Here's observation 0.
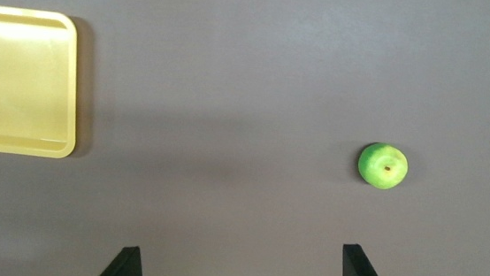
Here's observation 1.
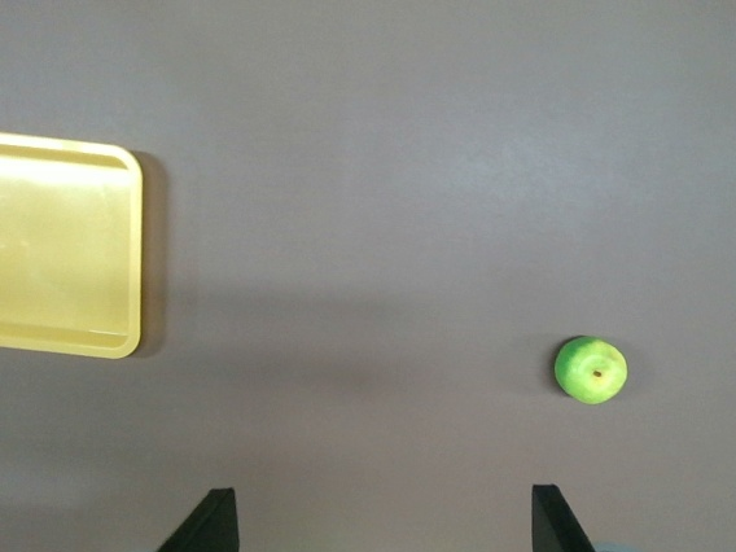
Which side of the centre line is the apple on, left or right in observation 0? right
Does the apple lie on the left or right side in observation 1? right
